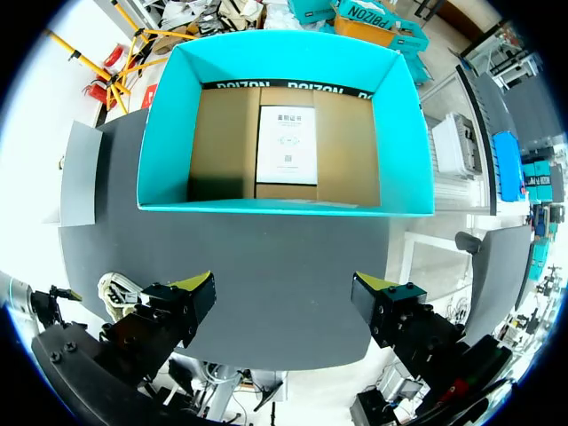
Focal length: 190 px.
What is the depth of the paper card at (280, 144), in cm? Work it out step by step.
Physical span: about 11.5 cm
Endpoints: (257, 144), (316, 146)
Span in pixels = sqrt((316 - 257)^2 + (146 - 144)^2) = 59 px
Depth = focal length * physical span / span in pixels = 190 * 11.5 / 59 = 37.0 cm
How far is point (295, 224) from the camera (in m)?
0.350
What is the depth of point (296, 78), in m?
0.311
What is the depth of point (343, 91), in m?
0.334
